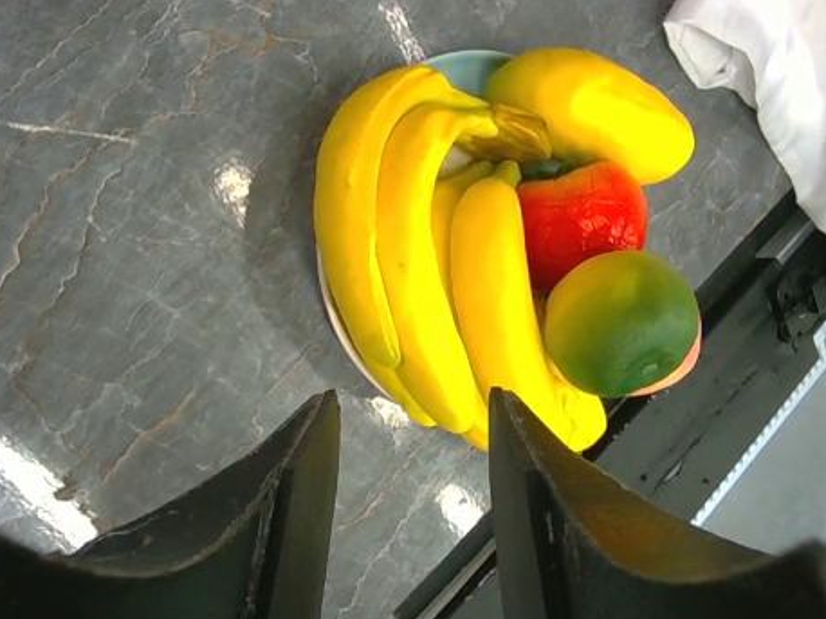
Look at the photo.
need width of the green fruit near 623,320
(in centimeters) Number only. 7.2
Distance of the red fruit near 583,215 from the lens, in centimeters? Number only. 35.2
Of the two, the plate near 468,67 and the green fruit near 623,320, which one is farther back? plate
